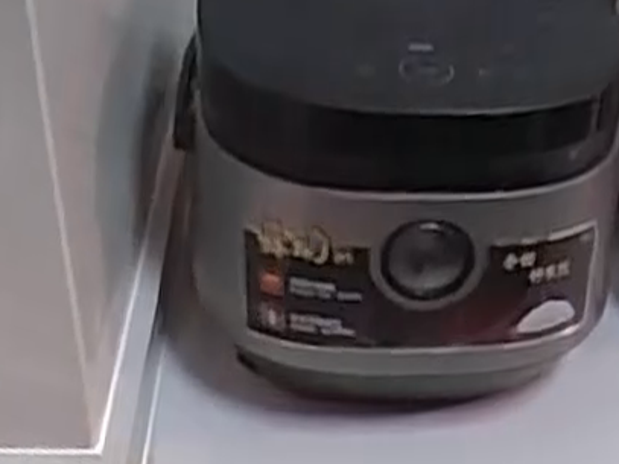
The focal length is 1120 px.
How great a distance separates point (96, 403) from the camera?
66.4cm

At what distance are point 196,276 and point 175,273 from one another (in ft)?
0.12

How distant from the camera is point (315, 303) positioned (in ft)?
2.24

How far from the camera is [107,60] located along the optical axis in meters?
0.82

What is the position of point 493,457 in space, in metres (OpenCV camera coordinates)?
(0.129, 0.158, 0.770)

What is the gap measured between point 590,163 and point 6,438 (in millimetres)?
398

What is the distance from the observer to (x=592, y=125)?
650mm

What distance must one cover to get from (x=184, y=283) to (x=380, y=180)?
9.71 inches

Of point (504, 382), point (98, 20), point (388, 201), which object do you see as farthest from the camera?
point (98, 20)

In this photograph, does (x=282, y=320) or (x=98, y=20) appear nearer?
(x=282, y=320)

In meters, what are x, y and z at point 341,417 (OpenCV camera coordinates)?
(0.022, 0.128, 0.768)

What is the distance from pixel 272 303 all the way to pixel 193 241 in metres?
0.14

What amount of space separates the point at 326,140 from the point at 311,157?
0.01 m

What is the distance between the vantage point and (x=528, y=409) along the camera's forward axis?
763 mm

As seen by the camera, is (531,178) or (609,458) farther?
(609,458)

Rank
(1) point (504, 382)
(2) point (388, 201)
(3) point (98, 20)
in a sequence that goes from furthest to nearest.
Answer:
(3) point (98, 20), (1) point (504, 382), (2) point (388, 201)

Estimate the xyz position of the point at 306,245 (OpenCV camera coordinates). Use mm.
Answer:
(-2, 8, 667)

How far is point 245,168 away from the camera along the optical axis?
2.254 ft

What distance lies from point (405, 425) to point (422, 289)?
0.461 feet

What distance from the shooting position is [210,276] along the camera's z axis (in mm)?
803

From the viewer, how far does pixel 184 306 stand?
85.9 centimetres

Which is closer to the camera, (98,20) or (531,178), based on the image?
(531,178)

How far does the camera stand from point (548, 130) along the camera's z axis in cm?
63.6
